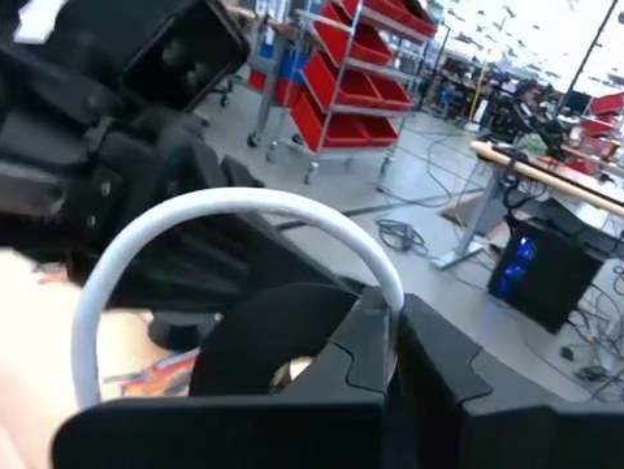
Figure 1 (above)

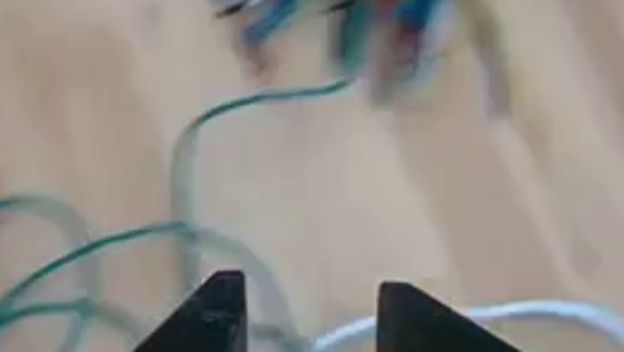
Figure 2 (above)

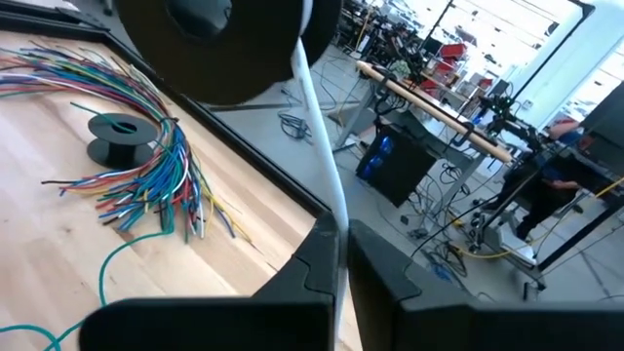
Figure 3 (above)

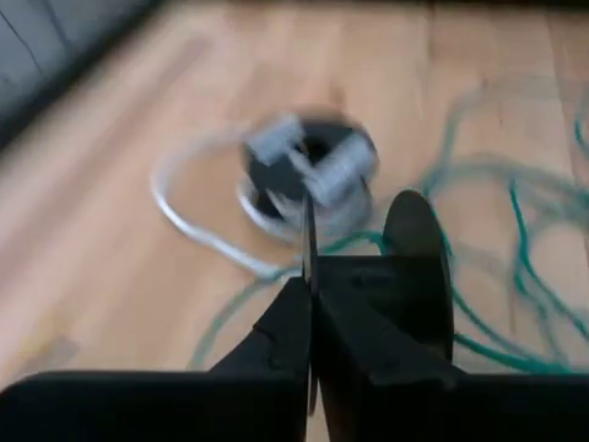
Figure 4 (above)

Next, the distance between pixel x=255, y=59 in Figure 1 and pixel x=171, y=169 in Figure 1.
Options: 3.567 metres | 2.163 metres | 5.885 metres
3.567 metres
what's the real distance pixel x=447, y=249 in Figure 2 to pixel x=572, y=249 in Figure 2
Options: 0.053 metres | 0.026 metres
0.053 metres
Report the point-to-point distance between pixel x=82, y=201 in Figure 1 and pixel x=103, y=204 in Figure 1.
0.005 metres
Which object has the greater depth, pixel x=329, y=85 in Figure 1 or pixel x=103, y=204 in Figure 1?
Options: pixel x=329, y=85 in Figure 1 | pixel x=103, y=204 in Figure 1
pixel x=329, y=85 in Figure 1
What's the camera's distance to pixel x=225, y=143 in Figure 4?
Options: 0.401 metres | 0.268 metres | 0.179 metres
0.268 metres
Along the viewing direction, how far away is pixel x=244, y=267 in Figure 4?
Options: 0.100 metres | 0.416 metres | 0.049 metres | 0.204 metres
0.204 metres
